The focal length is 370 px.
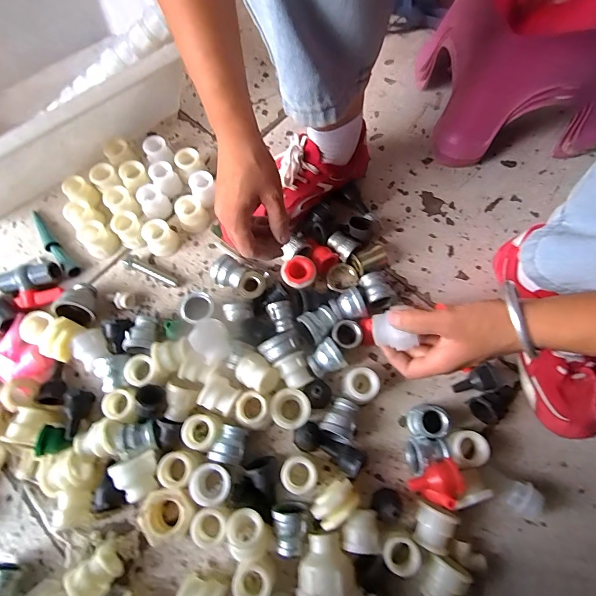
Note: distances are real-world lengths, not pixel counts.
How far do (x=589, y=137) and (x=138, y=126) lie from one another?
2.160ft

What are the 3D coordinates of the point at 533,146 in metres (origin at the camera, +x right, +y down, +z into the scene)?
(0.363, -0.233, 0.572)

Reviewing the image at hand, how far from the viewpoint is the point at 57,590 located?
0.376 meters

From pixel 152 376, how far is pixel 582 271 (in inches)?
16.95

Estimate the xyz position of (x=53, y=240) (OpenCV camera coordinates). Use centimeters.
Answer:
(-34.4, -8.1, 52.3)

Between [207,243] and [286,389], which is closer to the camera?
[286,389]

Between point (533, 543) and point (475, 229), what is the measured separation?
15.01 inches

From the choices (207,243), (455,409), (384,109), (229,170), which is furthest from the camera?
(384,109)

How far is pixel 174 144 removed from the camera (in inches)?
23.15

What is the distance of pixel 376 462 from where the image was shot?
0.429m

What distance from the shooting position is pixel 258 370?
426mm

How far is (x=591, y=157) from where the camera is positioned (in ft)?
1.809

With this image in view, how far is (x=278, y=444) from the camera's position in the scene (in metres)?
0.439

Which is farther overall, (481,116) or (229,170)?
(481,116)

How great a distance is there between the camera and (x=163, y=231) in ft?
1.633

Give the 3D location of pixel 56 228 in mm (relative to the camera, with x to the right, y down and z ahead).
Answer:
(-354, -102, 544)

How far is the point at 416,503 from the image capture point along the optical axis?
40.4cm

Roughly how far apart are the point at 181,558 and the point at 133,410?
16.6cm

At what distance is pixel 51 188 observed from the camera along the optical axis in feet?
1.859

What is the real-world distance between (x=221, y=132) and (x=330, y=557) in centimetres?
42.0

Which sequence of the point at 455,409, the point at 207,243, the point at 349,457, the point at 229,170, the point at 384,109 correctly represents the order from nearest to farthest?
the point at 229,170 < the point at 349,457 < the point at 455,409 < the point at 207,243 < the point at 384,109

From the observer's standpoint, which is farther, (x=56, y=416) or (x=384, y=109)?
(x=384, y=109)

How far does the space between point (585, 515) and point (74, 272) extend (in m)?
0.680
